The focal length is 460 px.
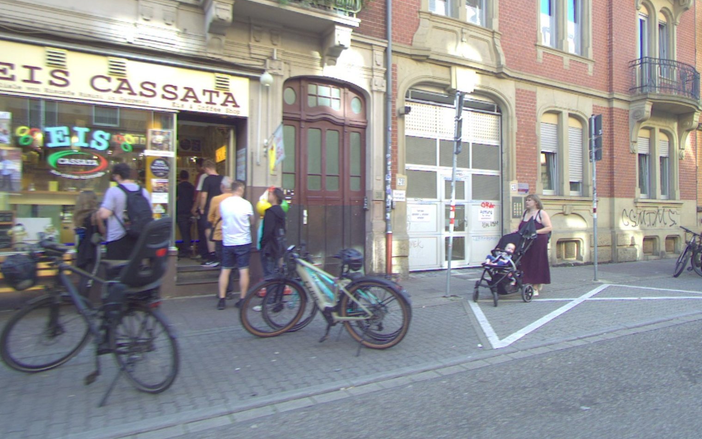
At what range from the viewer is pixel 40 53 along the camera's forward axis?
6.19 metres

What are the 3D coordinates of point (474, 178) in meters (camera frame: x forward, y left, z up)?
(11.27, -3.10, 0.98)

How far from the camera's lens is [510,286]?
23.2 feet

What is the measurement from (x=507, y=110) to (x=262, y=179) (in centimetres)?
620

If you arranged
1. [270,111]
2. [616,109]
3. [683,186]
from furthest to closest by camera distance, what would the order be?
[683,186], [616,109], [270,111]

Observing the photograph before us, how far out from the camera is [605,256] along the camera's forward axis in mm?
12236

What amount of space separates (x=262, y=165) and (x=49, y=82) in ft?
10.2

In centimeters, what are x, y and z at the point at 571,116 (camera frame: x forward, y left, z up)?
(1198, -593, 266)

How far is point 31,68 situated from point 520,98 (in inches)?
378

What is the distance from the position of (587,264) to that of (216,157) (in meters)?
9.21

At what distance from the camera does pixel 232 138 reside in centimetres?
793

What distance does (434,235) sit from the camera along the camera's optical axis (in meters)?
9.89

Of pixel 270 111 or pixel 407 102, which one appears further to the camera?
pixel 407 102

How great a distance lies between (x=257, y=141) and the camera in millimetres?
7692

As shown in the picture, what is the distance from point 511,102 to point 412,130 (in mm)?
2823

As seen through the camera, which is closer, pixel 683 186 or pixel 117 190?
pixel 117 190

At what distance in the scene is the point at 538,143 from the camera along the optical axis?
11366 mm

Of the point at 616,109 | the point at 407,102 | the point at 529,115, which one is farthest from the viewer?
the point at 616,109

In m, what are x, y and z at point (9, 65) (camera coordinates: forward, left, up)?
(6.03, 4.47, 1.94)

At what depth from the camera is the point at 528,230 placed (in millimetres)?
7171

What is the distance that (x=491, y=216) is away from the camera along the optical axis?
10.7m

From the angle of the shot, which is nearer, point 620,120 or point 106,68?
point 106,68

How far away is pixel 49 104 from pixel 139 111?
3.96 feet
